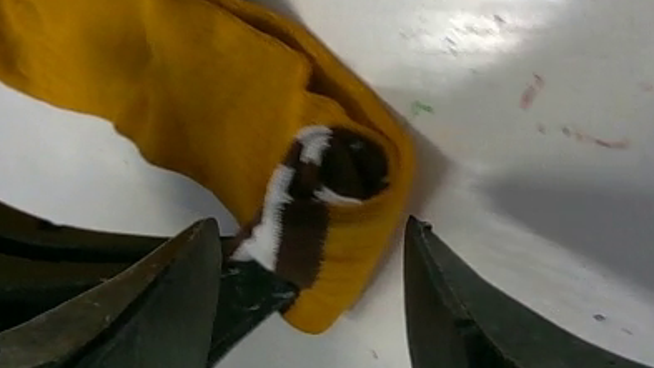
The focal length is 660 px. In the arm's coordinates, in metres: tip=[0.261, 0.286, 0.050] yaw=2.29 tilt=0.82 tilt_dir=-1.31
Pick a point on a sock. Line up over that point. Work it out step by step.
Sock: pixel (95, 10)
Where the gripper would land: (390, 189)
Gap right in the image ≈ -0.127 m
Gap up in the image ≈ 0.020 m
Image right, in the arm's axes = (cos(yaw), sin(yaw)) = (cos(2.29), sin(2.29)) = (-0.659, 0.752)
Image up, in the arm's axes = (-sin(yaw), cos(yaw)) = (-0.752, -0.659)
Move = gap right × image right + gap up × image up = -0.127 × (-0.659, 0.752) + 0.020 × (-0.752, -0.659) = (0.069, -0.109) m
New position = tip + move = (0.261, 0.286) + (0.069, -0.109) = (0.330, 0.177) m
Length of the move = √(0.069² + (-0.109)²) = 0.129 m
Lined up already (within 0.02 m)? 0.129 ≥ 0.02, so no
